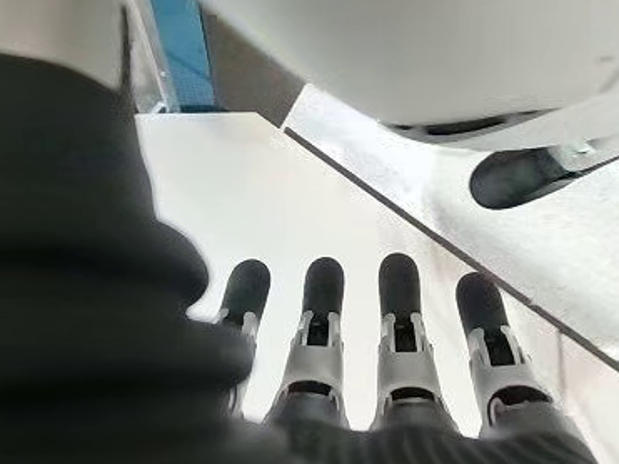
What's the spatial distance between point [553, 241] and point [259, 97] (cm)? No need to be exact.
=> About 38 centimetres.
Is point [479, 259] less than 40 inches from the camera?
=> Yes.
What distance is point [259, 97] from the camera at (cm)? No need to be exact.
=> About 65 centimetres.
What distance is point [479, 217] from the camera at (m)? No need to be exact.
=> About 0.57 metres.
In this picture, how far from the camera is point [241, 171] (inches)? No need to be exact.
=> About 17 inches.
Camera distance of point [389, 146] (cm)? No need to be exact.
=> About 59 centimetres.
